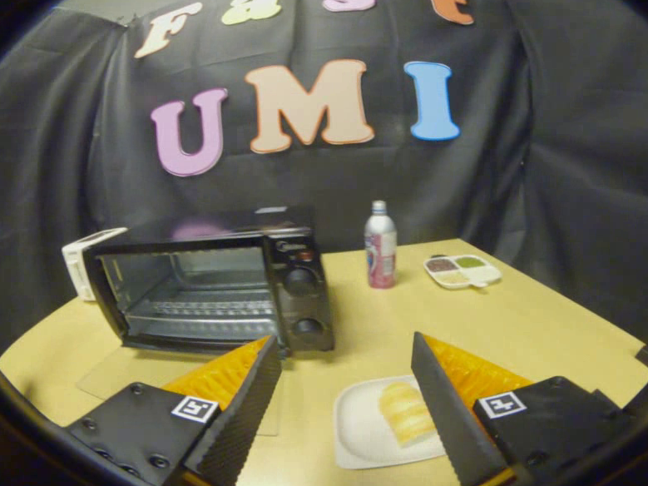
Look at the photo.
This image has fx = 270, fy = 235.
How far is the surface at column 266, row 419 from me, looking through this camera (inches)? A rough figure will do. 10 in
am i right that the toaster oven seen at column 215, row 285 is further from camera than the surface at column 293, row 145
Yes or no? no
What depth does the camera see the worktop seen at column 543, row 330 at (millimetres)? 320 mm
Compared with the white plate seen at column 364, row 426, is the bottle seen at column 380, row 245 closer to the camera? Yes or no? no
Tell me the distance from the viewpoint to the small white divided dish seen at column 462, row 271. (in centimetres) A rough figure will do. 54 cm
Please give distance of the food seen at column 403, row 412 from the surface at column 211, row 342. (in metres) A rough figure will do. 0.28 m
